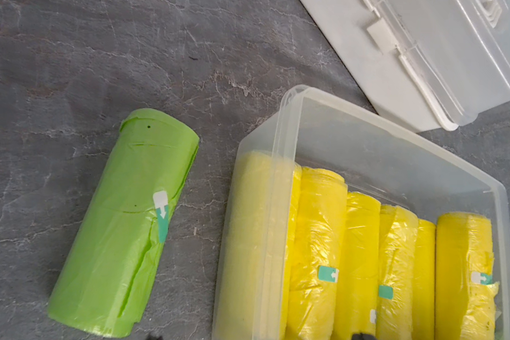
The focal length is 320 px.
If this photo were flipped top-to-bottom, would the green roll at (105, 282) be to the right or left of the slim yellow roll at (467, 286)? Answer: Left
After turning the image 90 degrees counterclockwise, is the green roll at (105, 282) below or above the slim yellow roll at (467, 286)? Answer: Below
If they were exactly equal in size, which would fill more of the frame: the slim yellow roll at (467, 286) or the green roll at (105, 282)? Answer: The green roll
